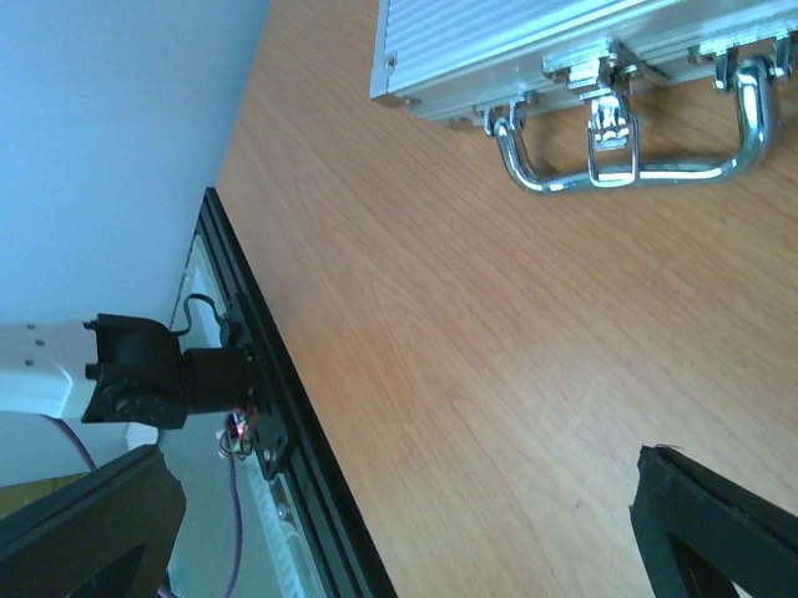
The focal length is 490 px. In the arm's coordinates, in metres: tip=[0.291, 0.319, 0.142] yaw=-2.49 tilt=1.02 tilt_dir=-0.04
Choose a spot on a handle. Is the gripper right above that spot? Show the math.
Handle: at (749, 80)
Going straight down, the gripper lands at: (691, 422)
Gap right in the picture ≈ 0.034 m
Gap up in the picture ≈ 0.105 m
Picture right, in the arm's axes = (cos(yaw), sin(yaw)) = (cos(-2.49), sin(-2.49)) = (-0.795, -0.606)
Picture up, in the arm's axes = (-sin(yaw), cos(yaw)) = (0.606, -0.795)
Move = gap right × picture right + gap up × picture up = 0.034 × (-0.795, -0.606) + 0.105 × (0.606, -0.795) = (0.037, -0.104) m
Goal = tip + move = (0.291, 0.319) + (0.037, -0.104) = (0.328, 0.215) m
Length of the move = √(0.037² + (-0.104)²) = 0.110 m
Lined up (within 0.02 m)? 0.110 ≥ 0.02, so no
